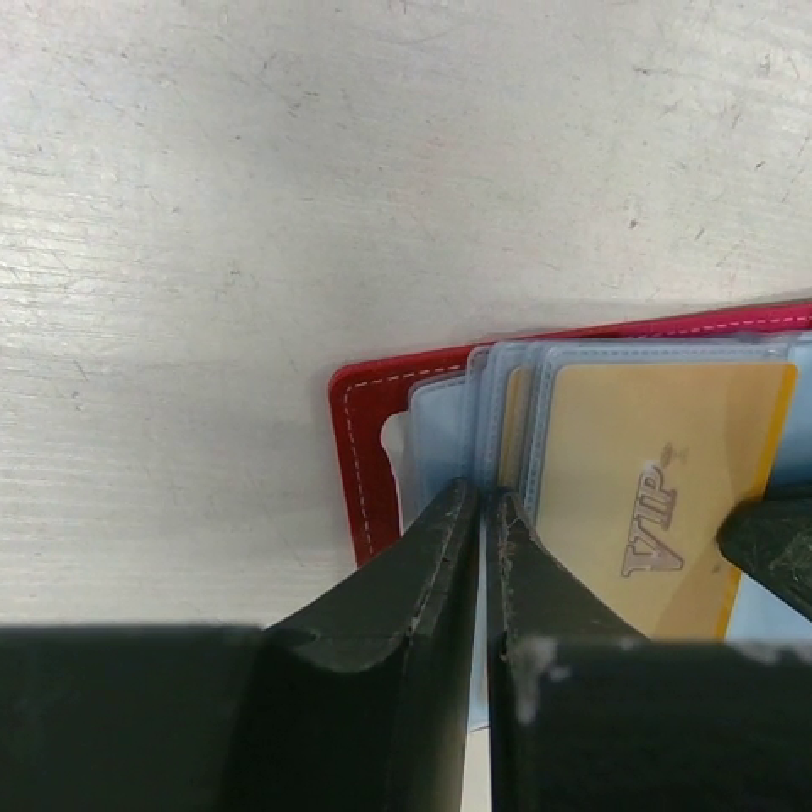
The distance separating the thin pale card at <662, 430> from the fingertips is 40mm.
